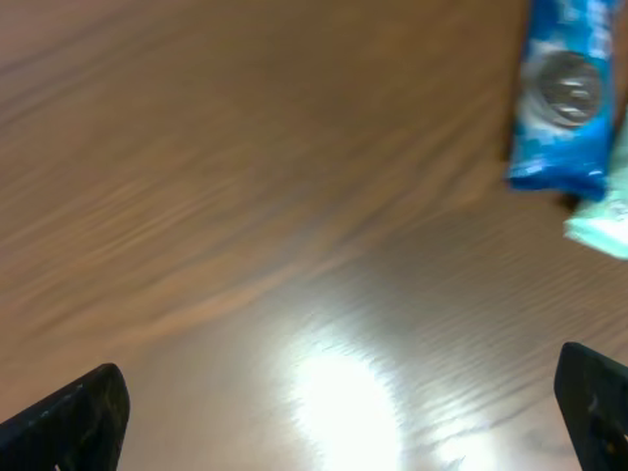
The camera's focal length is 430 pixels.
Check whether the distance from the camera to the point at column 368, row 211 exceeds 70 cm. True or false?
False.
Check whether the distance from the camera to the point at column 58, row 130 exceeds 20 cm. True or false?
True.
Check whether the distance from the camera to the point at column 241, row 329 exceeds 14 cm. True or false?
True.
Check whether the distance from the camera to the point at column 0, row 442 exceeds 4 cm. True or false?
True.
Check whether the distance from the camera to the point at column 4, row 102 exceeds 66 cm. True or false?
False.
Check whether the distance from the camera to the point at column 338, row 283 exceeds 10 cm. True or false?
True.
